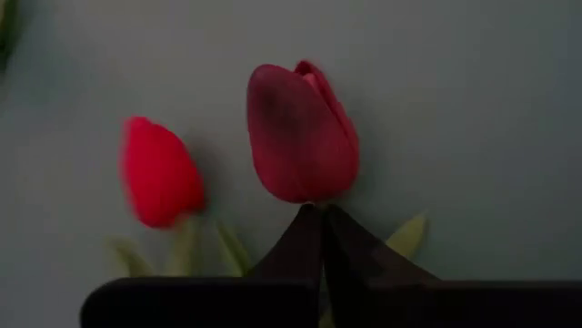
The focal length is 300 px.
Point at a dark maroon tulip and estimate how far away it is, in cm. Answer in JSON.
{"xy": [299, 136], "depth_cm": 9.3}
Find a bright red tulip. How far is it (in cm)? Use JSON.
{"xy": [162, 172], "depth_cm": 12.5}
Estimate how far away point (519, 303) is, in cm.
3.5
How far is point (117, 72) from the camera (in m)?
0.185
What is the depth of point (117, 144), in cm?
17.5
